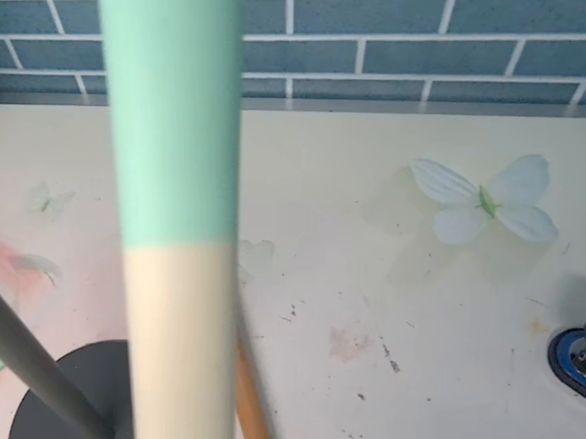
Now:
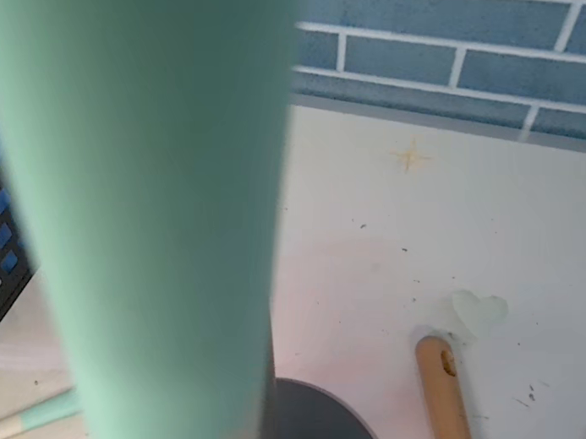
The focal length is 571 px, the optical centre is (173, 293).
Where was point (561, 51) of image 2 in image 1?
[292, 34]
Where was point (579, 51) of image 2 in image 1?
[304, 32]
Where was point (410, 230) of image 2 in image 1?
hidden
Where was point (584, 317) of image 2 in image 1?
[330, 243]
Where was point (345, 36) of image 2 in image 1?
hidden
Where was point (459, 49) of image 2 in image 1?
hidden
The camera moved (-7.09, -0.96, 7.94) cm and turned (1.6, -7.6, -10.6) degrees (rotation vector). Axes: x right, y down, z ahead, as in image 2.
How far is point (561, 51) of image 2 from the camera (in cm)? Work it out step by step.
In image 1: (292, 34)
Lens distortion: small, but non-square pixels can throw off triangulation
Estimated depth ≈ 40.8 cm
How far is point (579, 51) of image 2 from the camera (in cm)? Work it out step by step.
In image 1: (304, 32)
Lens distortion: small, but non-square pixels can throw off triangulation
Estimated depth ≈ 40.2 cm
